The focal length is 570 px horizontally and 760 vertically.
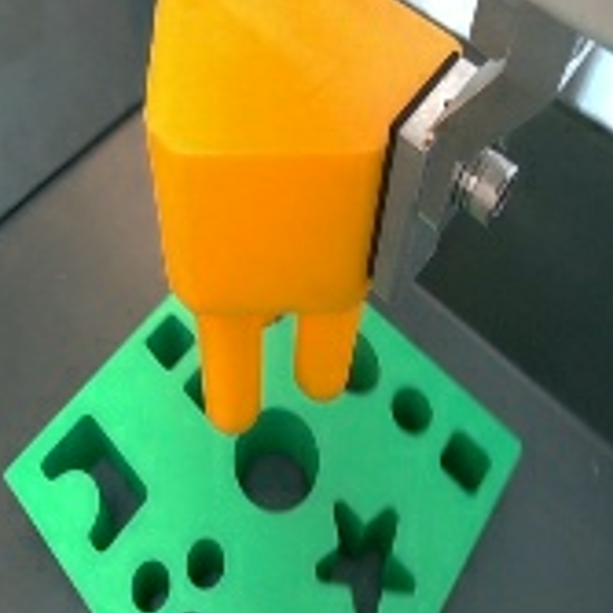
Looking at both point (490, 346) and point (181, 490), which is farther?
point (490, 346)

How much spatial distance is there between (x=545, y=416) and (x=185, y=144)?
395 mm

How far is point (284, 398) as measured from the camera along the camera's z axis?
1.221 feet

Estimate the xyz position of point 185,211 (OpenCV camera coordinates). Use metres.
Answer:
(-0.025, -0.015, 0.116)

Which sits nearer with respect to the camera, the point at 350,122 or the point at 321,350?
the point at 350,122

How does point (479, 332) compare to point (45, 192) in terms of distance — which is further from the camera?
point (45, 192)

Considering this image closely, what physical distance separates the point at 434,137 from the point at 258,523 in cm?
26.2

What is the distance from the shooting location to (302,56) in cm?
12.1

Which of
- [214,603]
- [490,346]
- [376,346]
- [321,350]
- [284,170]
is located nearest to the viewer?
[284,170]

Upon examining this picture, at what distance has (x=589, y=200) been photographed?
1.177 ft

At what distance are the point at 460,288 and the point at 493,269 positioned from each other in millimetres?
34

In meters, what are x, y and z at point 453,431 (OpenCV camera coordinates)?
(0.092, 0.059, 0.372)

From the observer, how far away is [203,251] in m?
0.123

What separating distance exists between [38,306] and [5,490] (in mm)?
116

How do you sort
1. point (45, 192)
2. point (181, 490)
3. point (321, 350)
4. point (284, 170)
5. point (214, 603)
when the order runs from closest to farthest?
point (284, 170), point (321, 350), point (214, 603), point (181, 490), point (45, 192)

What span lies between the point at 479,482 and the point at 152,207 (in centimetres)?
31.4

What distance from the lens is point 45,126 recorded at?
50.1 cm

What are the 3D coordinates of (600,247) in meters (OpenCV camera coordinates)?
(0.182, -0.028, 0.369)

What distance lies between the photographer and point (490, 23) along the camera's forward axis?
0.101 m

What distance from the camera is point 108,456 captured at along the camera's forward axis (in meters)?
0.376

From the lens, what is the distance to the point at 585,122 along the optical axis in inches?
13.34

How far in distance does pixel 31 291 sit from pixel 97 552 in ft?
0.669

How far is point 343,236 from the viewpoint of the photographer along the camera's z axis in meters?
0.123
